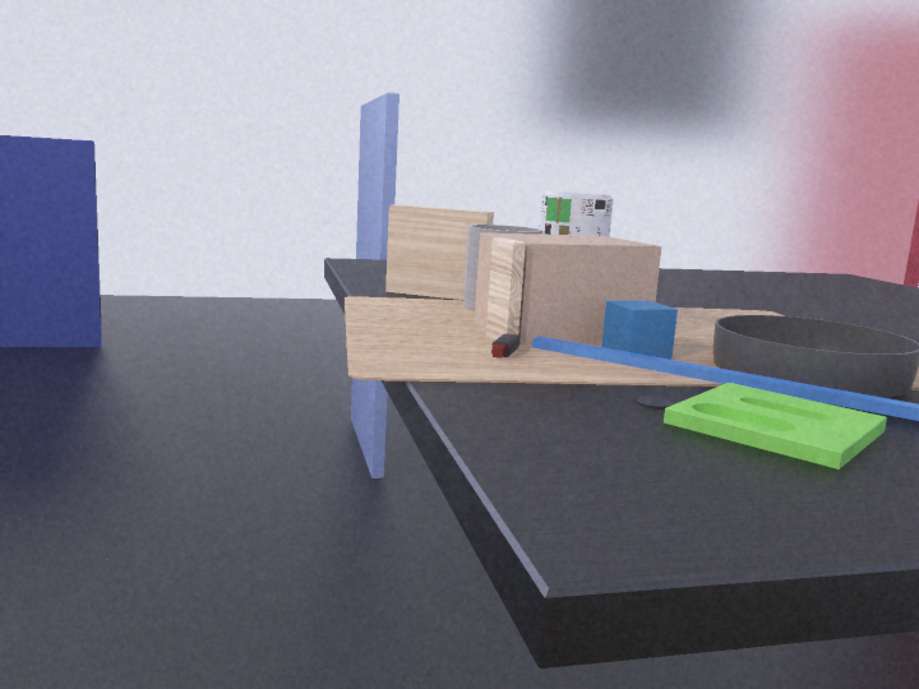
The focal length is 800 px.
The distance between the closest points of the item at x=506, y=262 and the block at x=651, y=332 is 6.4 cm.
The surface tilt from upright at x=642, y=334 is 0 degrees.
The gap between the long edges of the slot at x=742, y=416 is 2.4 cm.
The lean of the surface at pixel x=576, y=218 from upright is 0 degrees.
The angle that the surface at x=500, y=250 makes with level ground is 90 degrees.
